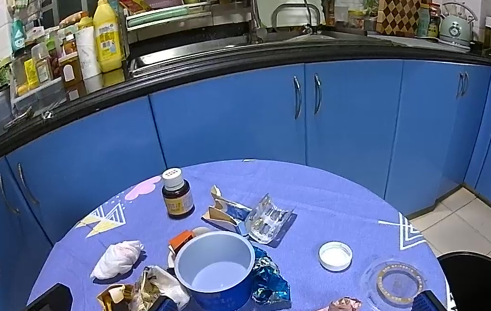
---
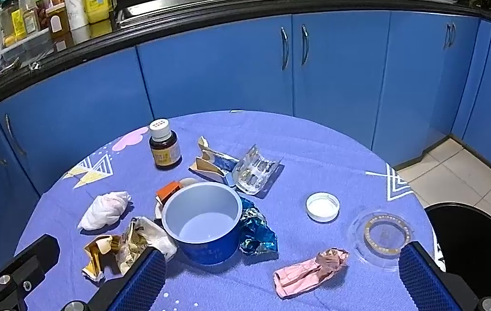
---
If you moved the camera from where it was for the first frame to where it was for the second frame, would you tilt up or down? down
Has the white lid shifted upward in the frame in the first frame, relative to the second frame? no
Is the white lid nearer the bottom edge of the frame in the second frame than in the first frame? no
